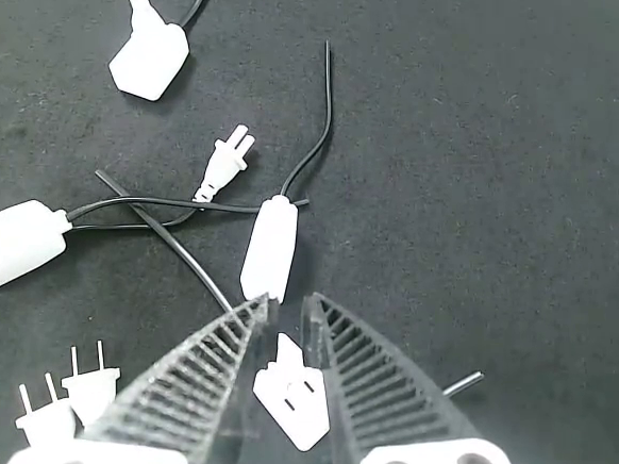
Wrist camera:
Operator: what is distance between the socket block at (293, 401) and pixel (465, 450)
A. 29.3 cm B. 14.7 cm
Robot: B
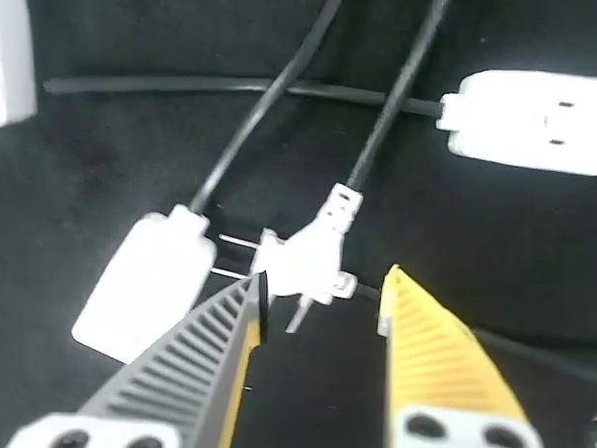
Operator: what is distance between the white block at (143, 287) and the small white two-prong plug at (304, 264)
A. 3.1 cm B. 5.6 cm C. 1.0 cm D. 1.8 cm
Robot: B
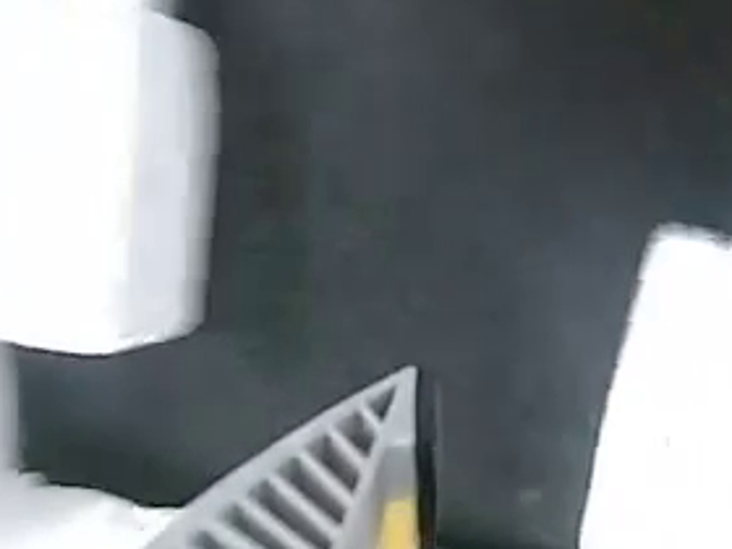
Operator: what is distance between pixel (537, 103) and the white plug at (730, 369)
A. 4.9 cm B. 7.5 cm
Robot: A
